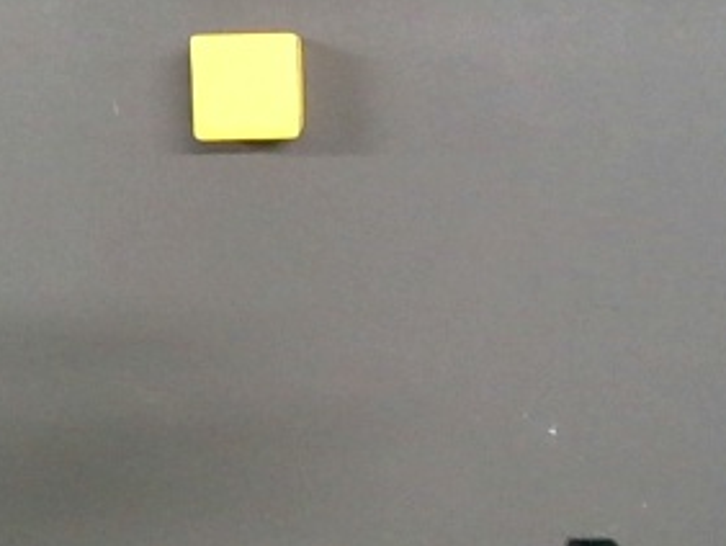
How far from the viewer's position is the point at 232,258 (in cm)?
53.1

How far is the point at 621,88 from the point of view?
516 mm

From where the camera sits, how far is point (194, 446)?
0.552 metres

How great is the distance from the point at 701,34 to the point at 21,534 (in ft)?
1.499

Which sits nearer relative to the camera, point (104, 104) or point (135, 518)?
point (104, 104)

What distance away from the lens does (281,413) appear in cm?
54.8

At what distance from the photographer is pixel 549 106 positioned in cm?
51.7

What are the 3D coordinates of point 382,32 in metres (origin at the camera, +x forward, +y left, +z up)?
(0.508, -0.010, 0.124)

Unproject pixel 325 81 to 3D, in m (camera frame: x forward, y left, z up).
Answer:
(0.513, 0.020, 0.100)

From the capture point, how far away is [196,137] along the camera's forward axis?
469 millimetres

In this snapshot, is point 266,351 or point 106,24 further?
point 266,351

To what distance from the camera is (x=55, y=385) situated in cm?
54.3

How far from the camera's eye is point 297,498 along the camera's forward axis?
559 mm

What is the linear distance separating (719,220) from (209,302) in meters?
0.273

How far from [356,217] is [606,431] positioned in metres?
0.180

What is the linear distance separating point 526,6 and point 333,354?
0.684 ft

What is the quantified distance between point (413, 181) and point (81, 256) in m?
0.182

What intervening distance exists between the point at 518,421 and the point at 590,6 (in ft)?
0.732

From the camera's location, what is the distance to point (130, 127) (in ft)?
1.692

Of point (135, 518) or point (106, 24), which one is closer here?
point (106, 24)

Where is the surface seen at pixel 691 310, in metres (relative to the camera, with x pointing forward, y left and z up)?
(0.540, -0.174, -0.019)
